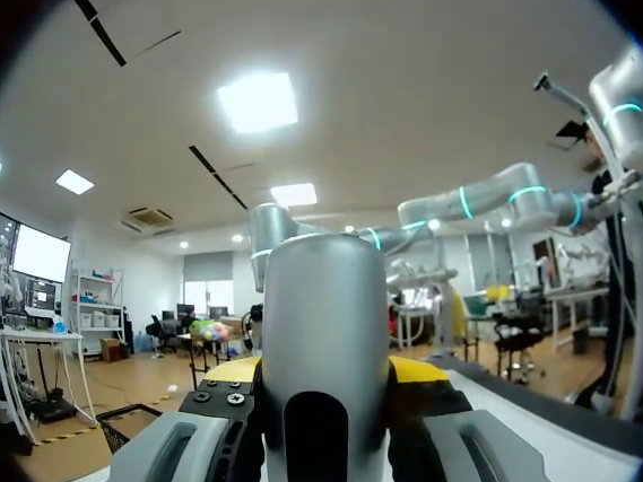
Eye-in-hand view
- Depth-wise, which is further back, the probe @ 324,351 or the spot at 401,185?
= spot at 401,185
- What distance is the spot at 216,313 from the camera at? Use m.
= 4.88
- Hey, which is nearer the camera, the spot at 429,121 or the spot at 214,192?
= spot at 429,121
- Could you check if the spot at 530,274 is closer to the camera than 1.6 m? (Y/N)
= N
- is the spot at 223,115 closer than 0.79 m to the camera
(Y/N)
= N
- How far is the spot at 452,246 from me, looking through this camera? Use m.
= 4.91
